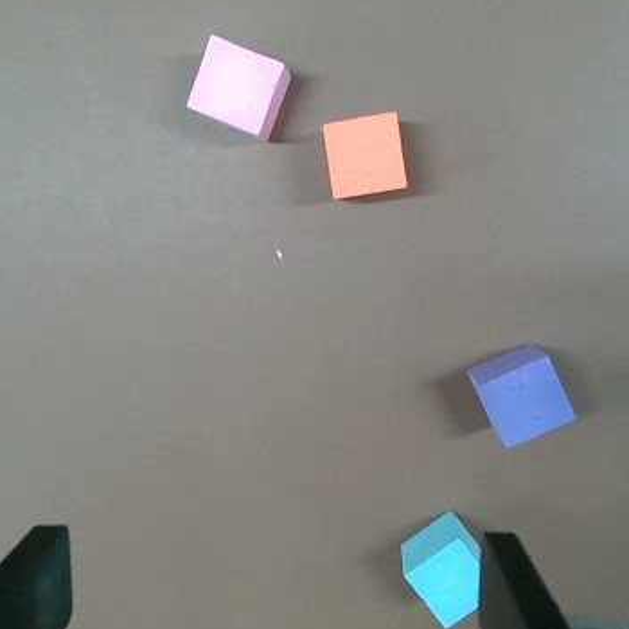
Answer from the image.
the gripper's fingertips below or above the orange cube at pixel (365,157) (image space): below
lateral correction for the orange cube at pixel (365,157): right
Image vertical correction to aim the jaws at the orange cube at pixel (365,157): up
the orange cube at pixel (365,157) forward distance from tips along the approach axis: 15.8 in
